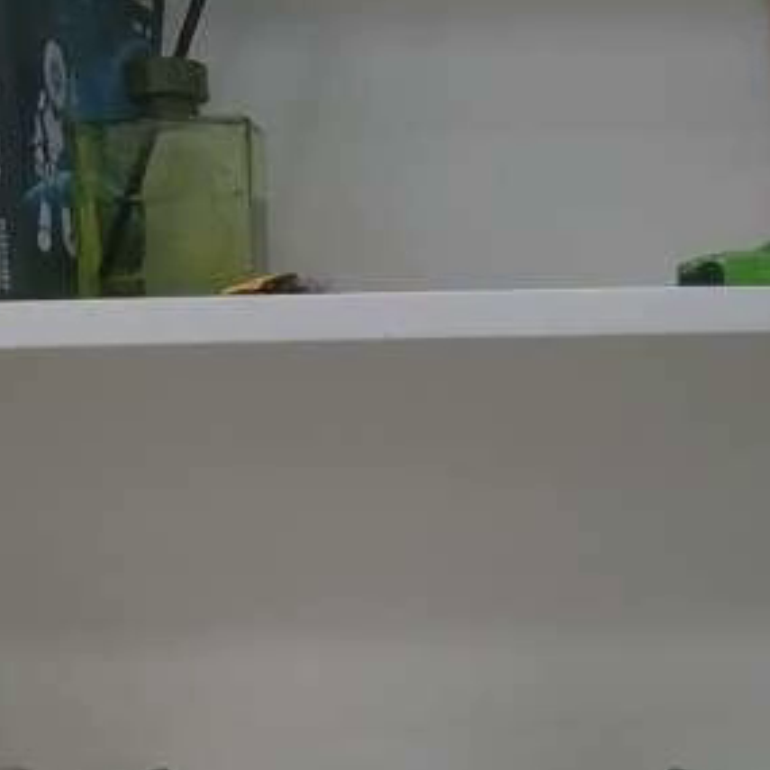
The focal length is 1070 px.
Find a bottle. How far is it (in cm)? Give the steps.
Pixel: (174, 195)
Endpoints: (78, 179), (261, 173)
Size in the image = √((261 - 78)² + (179 - 173)²) = 183 px
Real size ≈ 9.0 cm
Distance from the camera = focal length × real size / size in the image = 1070 × 9.0 / 183 = 52.6 cm
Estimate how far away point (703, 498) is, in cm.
67.3
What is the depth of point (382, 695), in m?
0.697
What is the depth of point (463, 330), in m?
0.418
